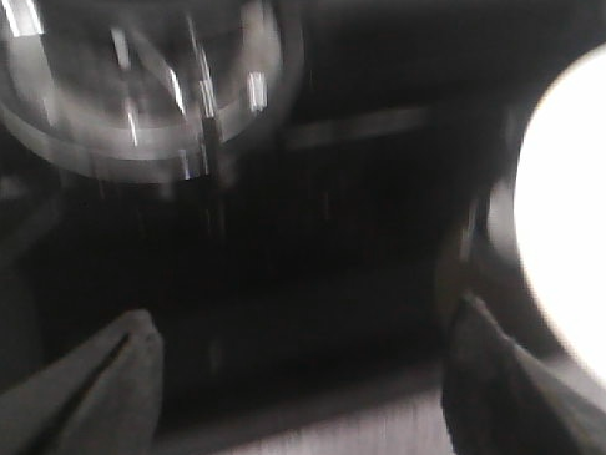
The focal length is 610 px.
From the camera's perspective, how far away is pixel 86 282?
29.5 cm

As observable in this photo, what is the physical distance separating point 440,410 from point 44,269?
19.8 centimetres

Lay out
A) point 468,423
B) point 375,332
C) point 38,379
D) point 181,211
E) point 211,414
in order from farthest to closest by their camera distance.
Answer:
point 181,211 > point 375,332 > point 211,414 > point 468,423 > point 38,379

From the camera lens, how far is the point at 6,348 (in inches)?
10.91

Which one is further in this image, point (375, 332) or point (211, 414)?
point (375, 332)

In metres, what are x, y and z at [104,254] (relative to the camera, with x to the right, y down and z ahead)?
(-0.097, 0.013, 0.302)

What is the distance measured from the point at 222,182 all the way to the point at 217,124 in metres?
0.03

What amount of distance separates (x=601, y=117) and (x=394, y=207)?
0.386 ft

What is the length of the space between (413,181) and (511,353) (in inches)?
9.91

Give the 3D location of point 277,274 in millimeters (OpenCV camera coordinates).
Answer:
(-13, 24, 305)

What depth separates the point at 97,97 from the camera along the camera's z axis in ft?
1.07

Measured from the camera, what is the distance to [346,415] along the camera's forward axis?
277 mm

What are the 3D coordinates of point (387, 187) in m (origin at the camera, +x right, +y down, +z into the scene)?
(0.047, -0.022, 0.336)

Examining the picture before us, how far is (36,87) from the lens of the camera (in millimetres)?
332

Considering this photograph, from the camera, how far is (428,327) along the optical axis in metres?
0.30

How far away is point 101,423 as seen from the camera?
0.293 ft

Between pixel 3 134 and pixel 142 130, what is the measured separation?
0.243 feet

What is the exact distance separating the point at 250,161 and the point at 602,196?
18.6 centimetres

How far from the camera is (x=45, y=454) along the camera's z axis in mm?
74

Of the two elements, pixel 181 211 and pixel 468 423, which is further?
pixel 181 211

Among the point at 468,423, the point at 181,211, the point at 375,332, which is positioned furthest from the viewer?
the point at 181,211

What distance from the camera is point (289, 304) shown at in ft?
0.98

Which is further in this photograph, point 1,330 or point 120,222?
point 120,222
